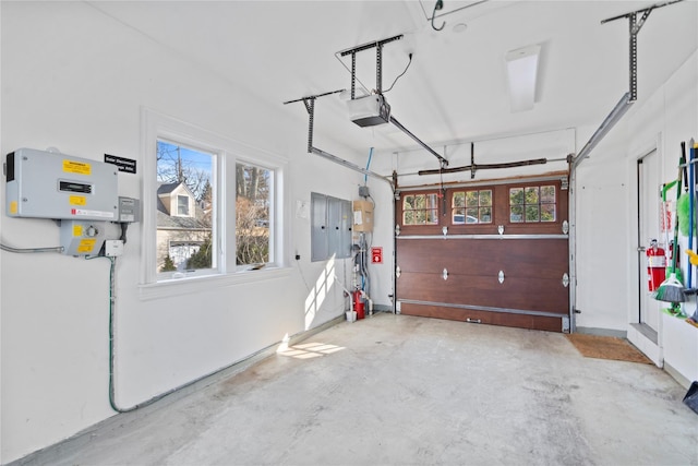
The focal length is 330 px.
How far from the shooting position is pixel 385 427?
2234 millimetres

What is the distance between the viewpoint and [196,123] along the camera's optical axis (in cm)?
282

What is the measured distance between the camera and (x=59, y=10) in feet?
6.50

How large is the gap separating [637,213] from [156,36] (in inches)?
203

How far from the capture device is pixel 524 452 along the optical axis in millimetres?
1971

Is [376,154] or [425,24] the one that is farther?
[376,154]

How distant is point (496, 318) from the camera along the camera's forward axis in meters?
4.84

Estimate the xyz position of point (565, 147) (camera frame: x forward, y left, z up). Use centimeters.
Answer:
(448, -290, 114)

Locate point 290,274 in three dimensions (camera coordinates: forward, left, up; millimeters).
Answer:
(3928, 684, -486)

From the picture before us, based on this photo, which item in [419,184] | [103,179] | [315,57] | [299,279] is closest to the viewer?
[103,179]

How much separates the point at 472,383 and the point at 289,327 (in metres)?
2.04

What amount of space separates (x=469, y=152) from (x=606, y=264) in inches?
91.4

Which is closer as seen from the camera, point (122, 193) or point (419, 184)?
point (122, 193)

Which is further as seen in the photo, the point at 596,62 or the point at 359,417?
the point at 596,62

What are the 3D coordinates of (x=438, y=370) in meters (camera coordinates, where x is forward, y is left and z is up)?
(3.18, -0.85, -1.30)

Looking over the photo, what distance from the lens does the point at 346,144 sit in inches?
204

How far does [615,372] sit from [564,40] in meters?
2.91

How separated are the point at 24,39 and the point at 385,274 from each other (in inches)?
191

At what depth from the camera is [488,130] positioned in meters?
4.54

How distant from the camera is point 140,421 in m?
2.29

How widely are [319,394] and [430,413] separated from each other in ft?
2.86

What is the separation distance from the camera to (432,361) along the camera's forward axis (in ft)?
11.2

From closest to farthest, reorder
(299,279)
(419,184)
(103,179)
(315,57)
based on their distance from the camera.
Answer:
(103,179) < (315,57) < (299,279) < (419,184)
